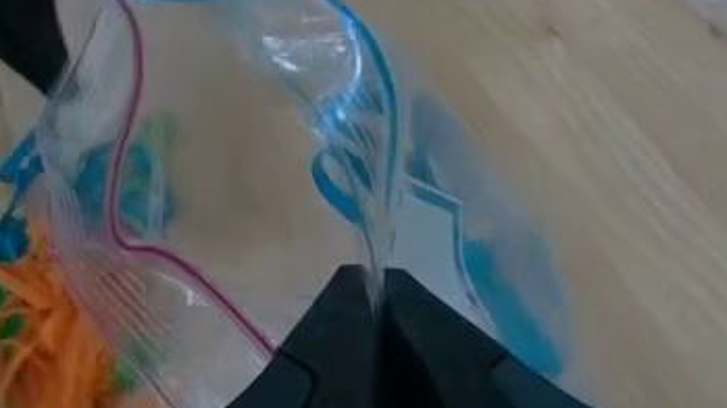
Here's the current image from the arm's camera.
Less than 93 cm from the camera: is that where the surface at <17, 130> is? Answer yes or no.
Yes

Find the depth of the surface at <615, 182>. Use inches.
About 11.7 in

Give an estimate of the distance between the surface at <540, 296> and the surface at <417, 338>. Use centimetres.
About 22.2 cm

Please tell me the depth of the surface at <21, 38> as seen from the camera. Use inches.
About 11.8 in

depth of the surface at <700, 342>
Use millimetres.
About 268 mm

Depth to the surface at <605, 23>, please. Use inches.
About 12.7 in

